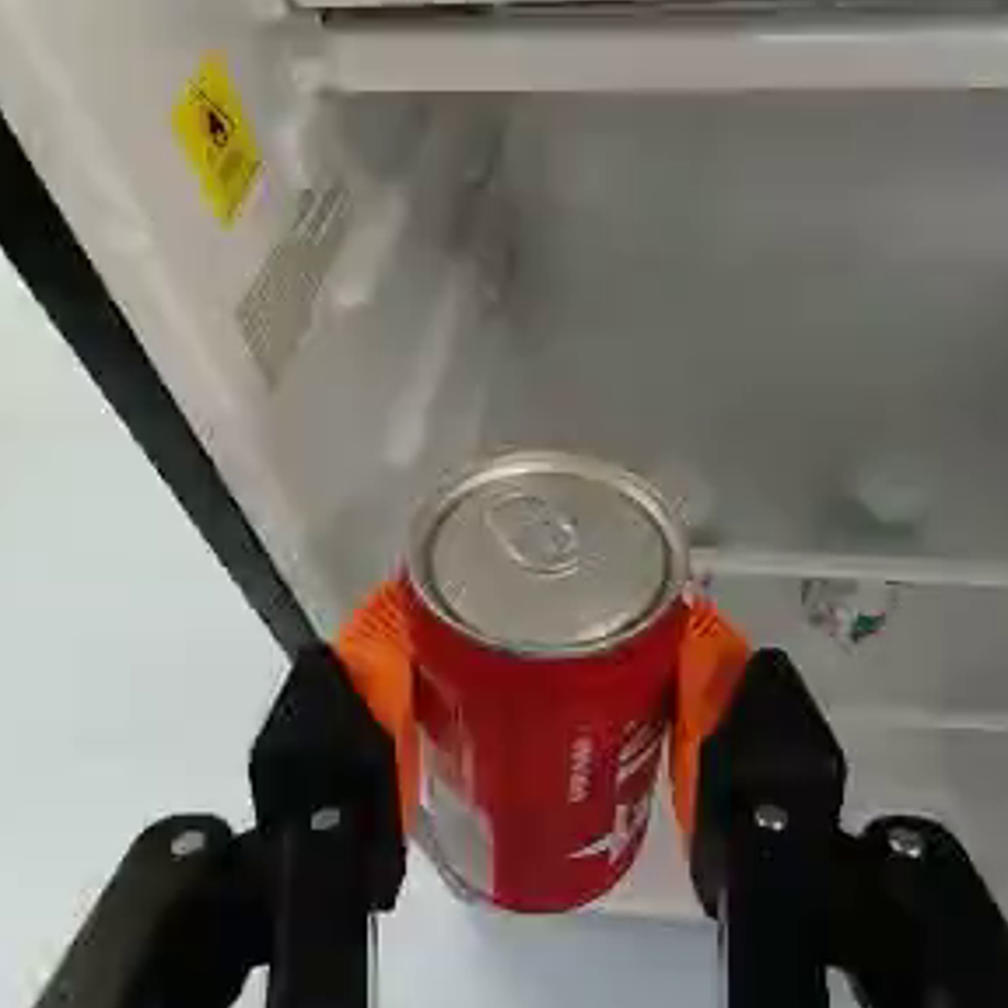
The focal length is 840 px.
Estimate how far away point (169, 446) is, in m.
0.233
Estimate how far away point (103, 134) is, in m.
0.166
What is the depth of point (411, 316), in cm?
36.3
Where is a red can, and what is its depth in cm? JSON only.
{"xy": [558, 782], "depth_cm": 14.1}
